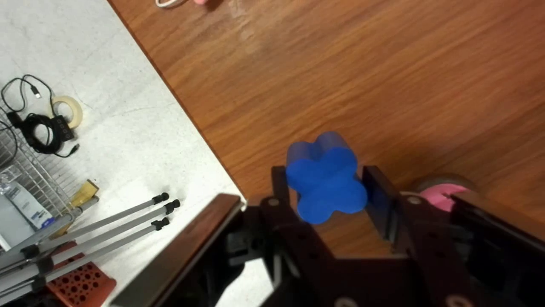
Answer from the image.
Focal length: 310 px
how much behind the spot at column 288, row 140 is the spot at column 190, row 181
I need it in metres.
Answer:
Seen from the camera, the spot at column 190, row 181 lies further off than the spot at column 288, row 140 by about 0.828 m.
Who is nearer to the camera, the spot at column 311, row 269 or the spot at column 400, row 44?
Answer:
In this photo, of the spot at column 311, row 269 and the spot at column 400, row 44, the one closer to the camera is the spot at column 311, row 269.
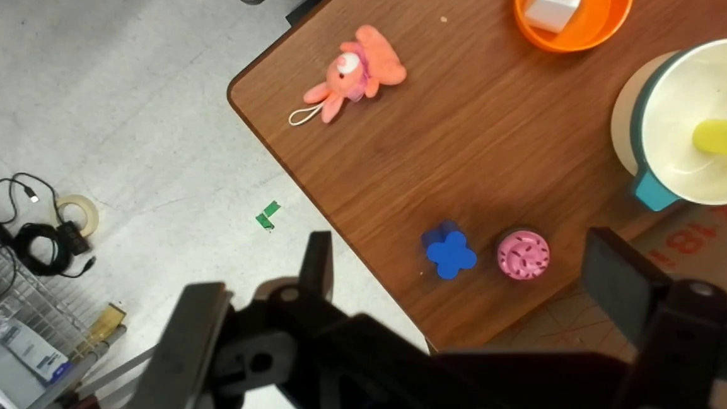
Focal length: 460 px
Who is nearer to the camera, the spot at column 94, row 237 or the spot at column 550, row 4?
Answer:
In this photo, of the spot at column 94, row 237 and the spot at column 550, row 4, the one closer to the camera is the spot at column 550, row 4.
